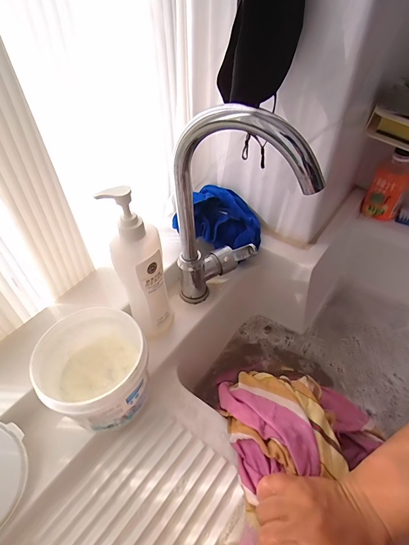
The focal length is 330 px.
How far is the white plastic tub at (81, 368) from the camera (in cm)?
39.9
